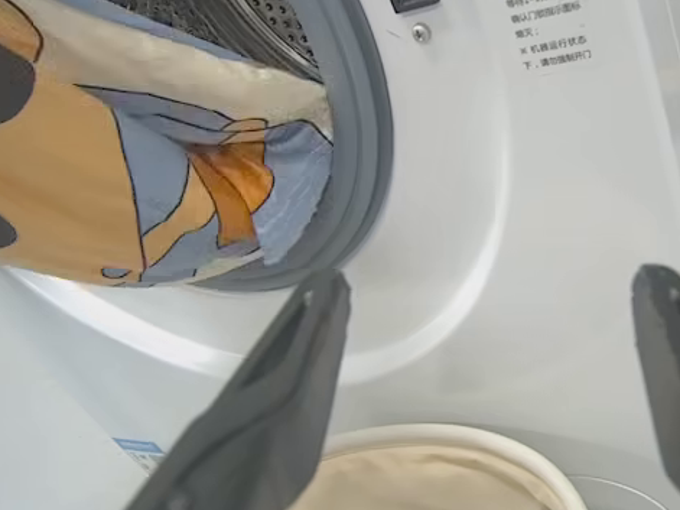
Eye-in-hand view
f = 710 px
camera to point (x=445, y=195) distance pls
Report lengths in meters. Answer: 0.384 meters
Point (x=491, y=78) or point (x=341, y=84), which one's closer? Answer: point (x=491, y=78)
Tell me which of point (x=545, y=237) and point (x=129, y=351) is more distant from the lens. Answer: point (x=129, y=351)
